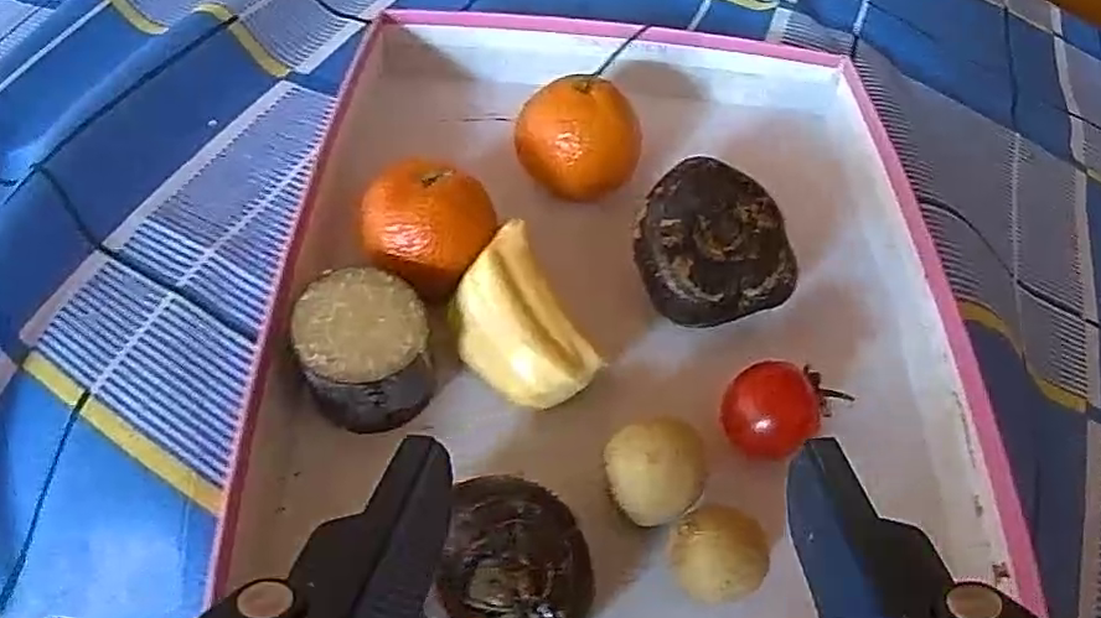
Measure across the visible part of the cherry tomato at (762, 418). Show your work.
Actual size ≈ 2.8 cm
Edge pixels: (736, 448), (809, 368)
Size in pixels = √((809 - 736)² + (448 - 368)²) = 108 px
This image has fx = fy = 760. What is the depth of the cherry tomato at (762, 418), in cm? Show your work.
Distance from the camera = focal length × actual size / size in pixels = 760 × 2.8 / 108 = 19.7 cm
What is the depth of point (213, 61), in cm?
26.8
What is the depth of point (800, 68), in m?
0.29
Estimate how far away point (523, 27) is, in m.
0.28
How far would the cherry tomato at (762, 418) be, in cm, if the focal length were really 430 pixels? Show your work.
Distance from the camera = focal length × actual size / size in pixels = 430 × 2.8 / 108 = 11.1 cm
